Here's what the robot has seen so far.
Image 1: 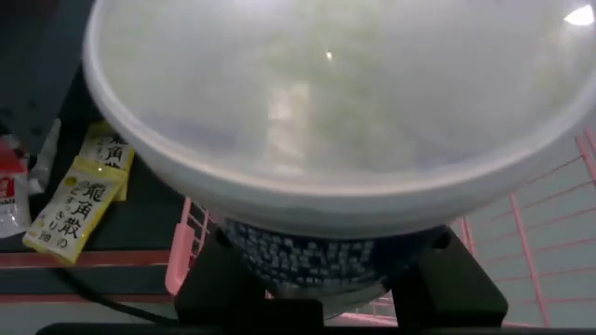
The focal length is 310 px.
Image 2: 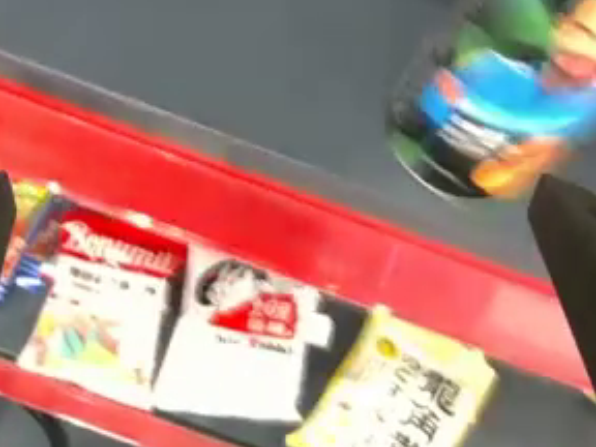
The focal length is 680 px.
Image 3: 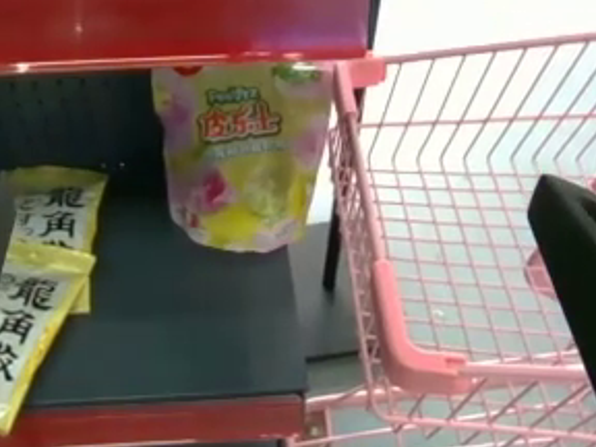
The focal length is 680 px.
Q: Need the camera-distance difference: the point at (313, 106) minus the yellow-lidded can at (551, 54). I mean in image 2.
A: 72 millimetres.
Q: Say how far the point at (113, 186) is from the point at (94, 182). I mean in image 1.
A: 43 millimetres.
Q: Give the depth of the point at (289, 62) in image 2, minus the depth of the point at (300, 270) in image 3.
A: -957 millimetres.
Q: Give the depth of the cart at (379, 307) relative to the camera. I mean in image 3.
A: 427 millimetres.
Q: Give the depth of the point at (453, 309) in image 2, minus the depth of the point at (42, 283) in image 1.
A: -677 millimetres.
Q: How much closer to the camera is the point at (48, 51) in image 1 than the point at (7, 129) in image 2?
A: 50 millimetres.
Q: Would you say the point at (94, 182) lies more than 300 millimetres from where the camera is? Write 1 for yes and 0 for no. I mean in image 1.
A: 1
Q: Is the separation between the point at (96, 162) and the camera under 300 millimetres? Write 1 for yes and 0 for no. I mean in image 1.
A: 0
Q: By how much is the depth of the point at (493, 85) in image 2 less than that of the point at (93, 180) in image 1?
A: 376 millimetres.
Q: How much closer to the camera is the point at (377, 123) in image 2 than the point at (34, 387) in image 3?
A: 292 millimetres.
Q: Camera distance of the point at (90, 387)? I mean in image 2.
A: 609 millimetres.
